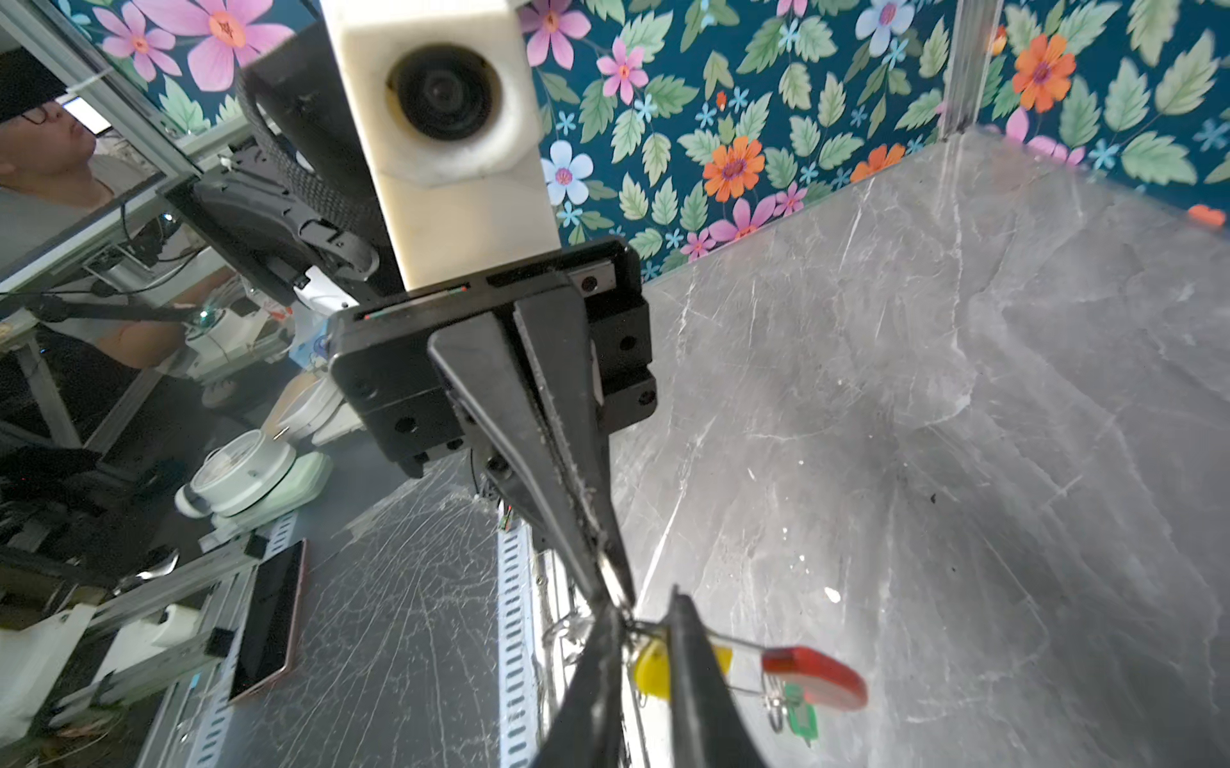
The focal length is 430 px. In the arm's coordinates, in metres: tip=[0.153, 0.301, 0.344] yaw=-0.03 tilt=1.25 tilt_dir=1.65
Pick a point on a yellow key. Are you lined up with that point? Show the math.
Yellow key: pixel (651, 670)
Going straight down, the gripper lands at: (639, 616)
Gap right in the picture ≈ 0.007 m
Gap up in the picture ≈ -0.012 m
Picture right, in the arm's axes = (cos(yaw), sin(yaw)) = (cos(-0.03), sin(-0.03)) = (1.000, -0.030)
Picture up, in the arm's axes = (-sin(yaw), cos(yaw)) = (0.030, 1.000)
Move = gap right × picture right + gap up × picture up = 0.007 × (1.000, -0.030) + (-0.012) × (0.030, 1.000) = (0.007, -0.012) m
Target = tip + move = (0.153, 0.301) + (0.007, -0.012) = (0.160, 0.289) m
Distance to move = √(0.007² + (-0.012)²) = 0.014 m
Lined up (within 0.02 m)? 0.014 < 0.02, so yes
